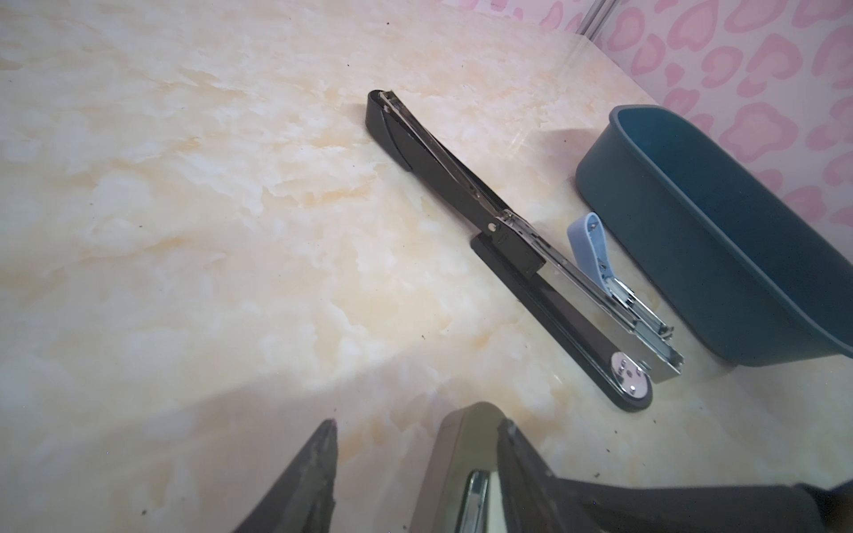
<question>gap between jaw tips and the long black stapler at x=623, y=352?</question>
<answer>~161 millimetres.</answer>
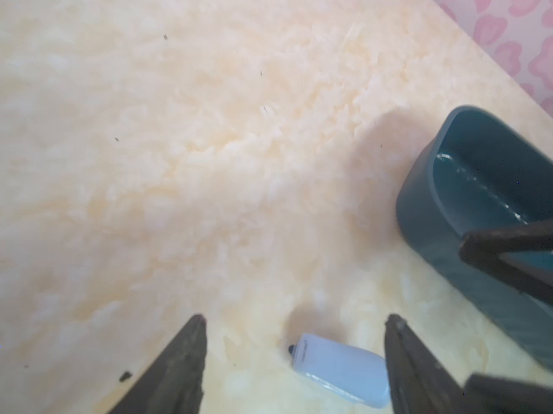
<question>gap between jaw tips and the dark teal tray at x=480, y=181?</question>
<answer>~326 millimetres.</answer>
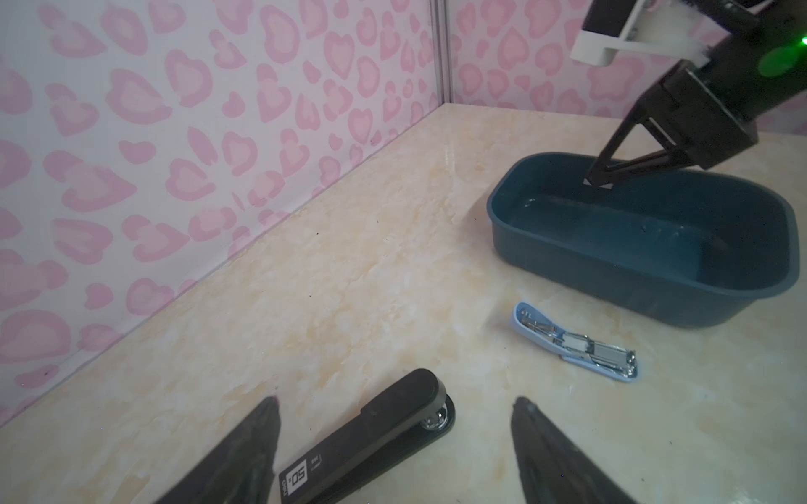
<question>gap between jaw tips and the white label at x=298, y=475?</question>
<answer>~182 millimetres.</answer>
